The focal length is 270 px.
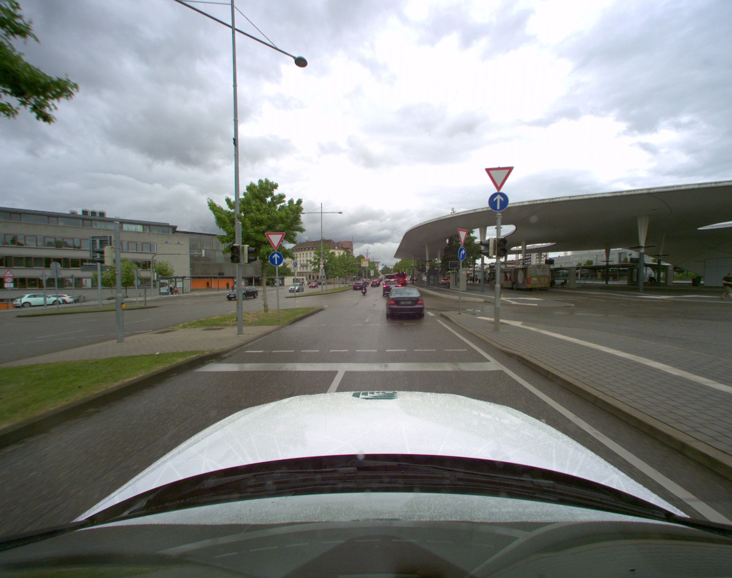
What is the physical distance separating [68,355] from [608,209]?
32.6 metres

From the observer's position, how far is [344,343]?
22.8 feet

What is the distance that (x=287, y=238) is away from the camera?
13676 mm

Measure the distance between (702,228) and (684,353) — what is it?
46.7 meters

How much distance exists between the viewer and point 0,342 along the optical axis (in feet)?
29.1

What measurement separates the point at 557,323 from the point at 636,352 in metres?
4.79

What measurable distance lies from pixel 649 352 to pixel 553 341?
1564 mm

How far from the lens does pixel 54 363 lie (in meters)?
5.70

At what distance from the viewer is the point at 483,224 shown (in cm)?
2915

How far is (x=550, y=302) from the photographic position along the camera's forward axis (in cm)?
1691

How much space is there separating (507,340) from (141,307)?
85.3 ft

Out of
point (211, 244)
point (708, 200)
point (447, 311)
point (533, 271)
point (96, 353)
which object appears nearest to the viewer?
point (96, 353)

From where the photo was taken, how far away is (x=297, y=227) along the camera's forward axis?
14.1 m

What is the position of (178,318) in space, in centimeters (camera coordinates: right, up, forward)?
(-1023, -161, 1455)

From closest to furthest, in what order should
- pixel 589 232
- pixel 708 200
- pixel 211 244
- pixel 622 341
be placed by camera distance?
pixel 622 341, pixel 708 200, pixel 589 232, pixel 211 244

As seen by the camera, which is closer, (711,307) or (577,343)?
(577,343)

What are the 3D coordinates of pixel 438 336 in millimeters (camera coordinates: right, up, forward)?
(1929, -1383, 7835)

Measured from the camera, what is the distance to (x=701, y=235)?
36954 millimetres

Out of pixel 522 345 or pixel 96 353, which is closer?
pixel 522 345

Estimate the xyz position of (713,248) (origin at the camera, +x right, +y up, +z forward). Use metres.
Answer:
(48.16, 5.40, 38.53)

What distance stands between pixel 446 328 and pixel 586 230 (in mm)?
34398

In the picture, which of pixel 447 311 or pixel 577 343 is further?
pixel 447 311

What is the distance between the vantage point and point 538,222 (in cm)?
2819
